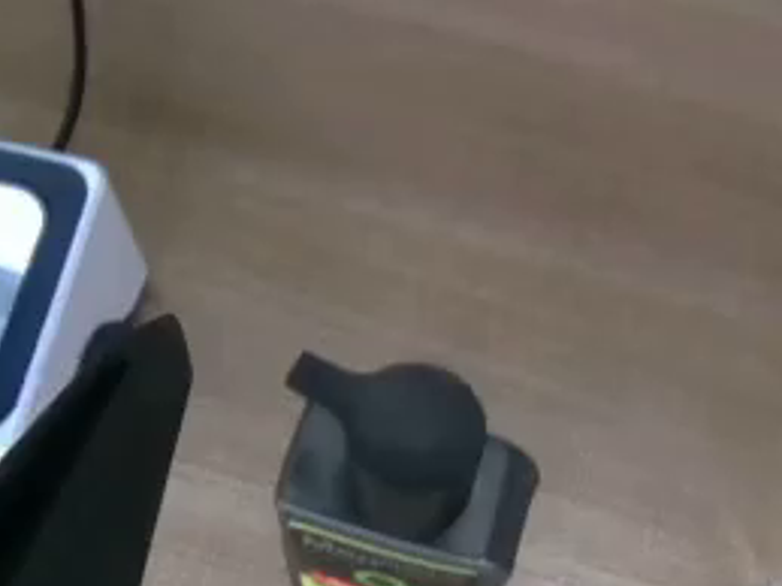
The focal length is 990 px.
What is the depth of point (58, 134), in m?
0.394
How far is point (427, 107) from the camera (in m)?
0.432
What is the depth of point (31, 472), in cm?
8.8
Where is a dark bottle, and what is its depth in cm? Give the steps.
Location: (406, 496)
Opposite edges: (278, 488), (525, 509)
Apparent size = √((525 − 278)² + (509 − 488)²) = 248 px
Physical size ≈ 6.3 cm
Depth = focal length × physical size ÷ apparent size = 990 × 6.3 ÷ 248 = 25.1 cm
